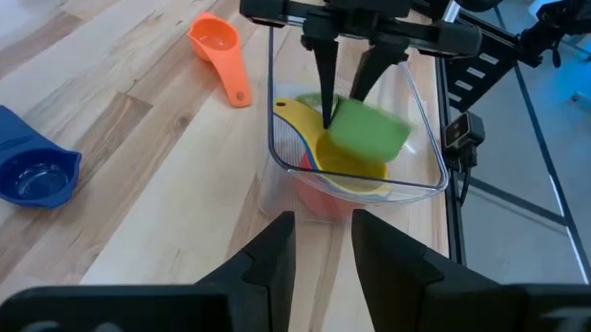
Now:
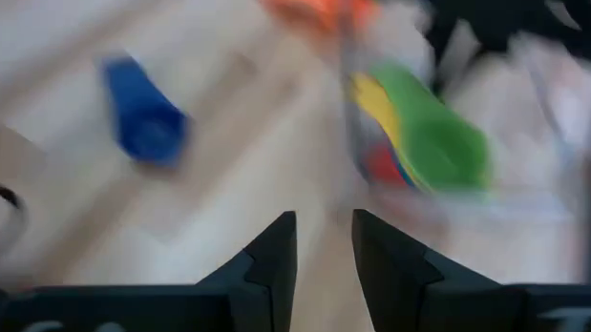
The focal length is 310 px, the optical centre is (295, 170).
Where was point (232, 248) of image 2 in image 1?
[140, 276]
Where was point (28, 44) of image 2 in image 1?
out of view
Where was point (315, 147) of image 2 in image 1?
[213, 169]
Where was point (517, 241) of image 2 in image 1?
[398, 220]
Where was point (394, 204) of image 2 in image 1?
[293, 207]
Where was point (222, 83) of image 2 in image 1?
[112, 121]
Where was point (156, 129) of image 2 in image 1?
[40, 172]
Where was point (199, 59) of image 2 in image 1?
[84, 101]
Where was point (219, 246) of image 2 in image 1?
[125, 277]
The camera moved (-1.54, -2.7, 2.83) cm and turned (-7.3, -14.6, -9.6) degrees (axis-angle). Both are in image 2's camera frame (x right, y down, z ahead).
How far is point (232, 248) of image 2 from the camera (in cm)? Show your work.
In image 1: (140, 276)
Lens distortion: small
With the camera's turn undone = (140, 276) rotated by (7.3, 14.6, 9.6) degrees = (222, 208)
Disparity in y = 208 − 248 = -40 px
Pixels from centre = 208 − 170 = 38 px
Depth = (focal length × move down − pixels from centre × move ahead) ÷ disparity = (310 × (-2.7) − 38 × 2.83) ÷ (-40) = (-837 − 107.54) ÷ (-40) = -944.54 ÷ (-40) = 23.6 cm
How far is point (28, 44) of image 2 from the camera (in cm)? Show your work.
In image 1: out of view, so can't triangulate
Depth by eye ≈ 27.7 cm
